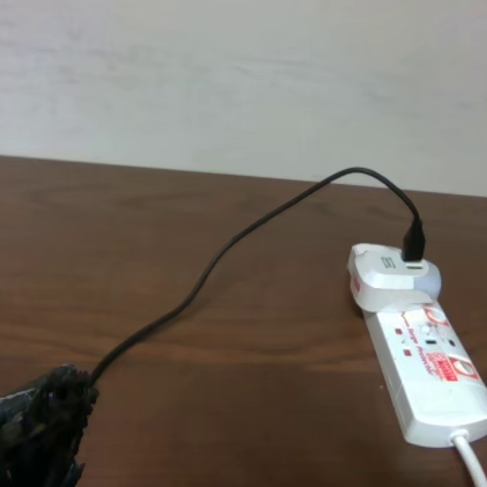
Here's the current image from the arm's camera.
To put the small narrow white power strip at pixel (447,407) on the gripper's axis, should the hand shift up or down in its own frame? Go down.
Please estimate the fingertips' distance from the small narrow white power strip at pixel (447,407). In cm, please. Around 21.4 cm, I'd say.
